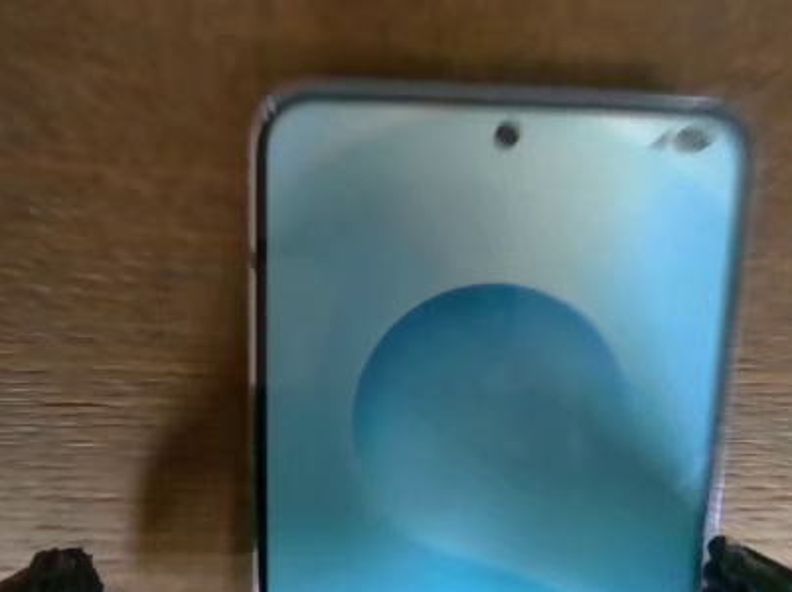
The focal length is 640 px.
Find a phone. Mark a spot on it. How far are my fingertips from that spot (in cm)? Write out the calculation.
Where the fingertips would meet: at (404, 582), depth: about 9.5 cm
Phone: at (498, 227), depth: about 9.4 cm
Forward = object depth - fingertip depth = 9.4 - 9.5 = -0.1 cm
Right of the fingertips: about 1.4 cm
Down from the fingertips: about -5.2 cm
Distance = sqrt(forward^2 + right^2 + down^2) = sqrt((-0.1)^2 + 1.4^2 + (-5.2)^2) = 5.4 cm
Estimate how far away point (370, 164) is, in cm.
9.2
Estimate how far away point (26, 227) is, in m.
0.102
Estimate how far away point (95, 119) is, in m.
0.099
